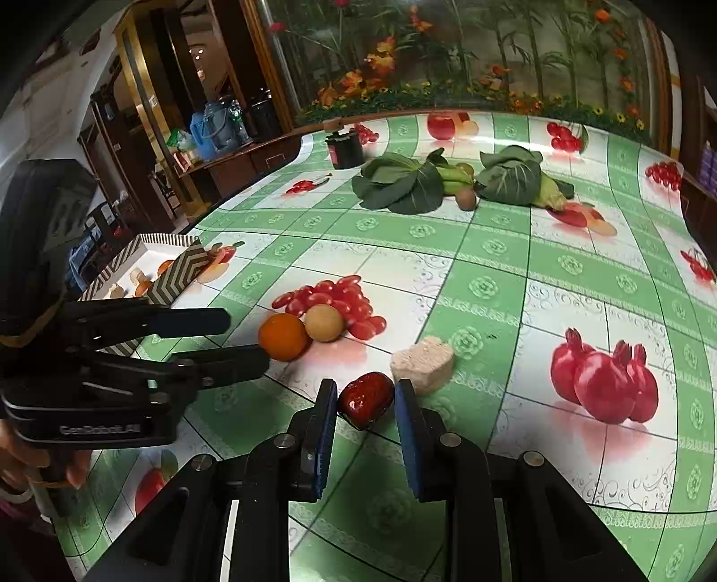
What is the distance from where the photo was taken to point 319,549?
9.4cm

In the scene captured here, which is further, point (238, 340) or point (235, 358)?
point (238, 340)

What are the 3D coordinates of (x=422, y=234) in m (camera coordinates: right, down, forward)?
(0.055, -0.074, 0.233)

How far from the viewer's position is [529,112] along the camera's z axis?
693 millimetres

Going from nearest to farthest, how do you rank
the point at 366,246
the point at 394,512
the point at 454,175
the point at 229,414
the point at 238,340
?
1. the point at 394,512
2. the point at 229,414
3. the point at 238,340
4. the point at 366,246
5. the point at 454,175

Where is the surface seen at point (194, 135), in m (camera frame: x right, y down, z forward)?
(-1.055, -1.162, 1.231)

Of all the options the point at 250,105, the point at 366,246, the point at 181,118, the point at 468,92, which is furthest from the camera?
the point at 181,118

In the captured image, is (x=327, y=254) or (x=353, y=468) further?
(x=327, y=254)

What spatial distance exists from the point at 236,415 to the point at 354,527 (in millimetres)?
98

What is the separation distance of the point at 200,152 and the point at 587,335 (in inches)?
78.07

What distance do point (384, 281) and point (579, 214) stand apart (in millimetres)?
241

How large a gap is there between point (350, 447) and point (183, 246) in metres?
0.326

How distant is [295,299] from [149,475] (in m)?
0.179

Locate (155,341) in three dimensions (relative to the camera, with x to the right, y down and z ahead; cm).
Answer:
(-20.7, 2.3, 22.3)

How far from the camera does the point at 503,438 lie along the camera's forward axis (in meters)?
0.113

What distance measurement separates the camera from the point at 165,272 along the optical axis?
0.242 m

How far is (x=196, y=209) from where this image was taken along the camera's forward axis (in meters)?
1.842

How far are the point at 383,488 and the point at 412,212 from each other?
0.808 feet

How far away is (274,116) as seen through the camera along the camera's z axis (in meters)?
1.096

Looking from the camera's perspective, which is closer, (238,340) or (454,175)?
(238,340)

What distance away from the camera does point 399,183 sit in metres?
0.270

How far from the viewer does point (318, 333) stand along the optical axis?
0.539 ft

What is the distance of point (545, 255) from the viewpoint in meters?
0.186
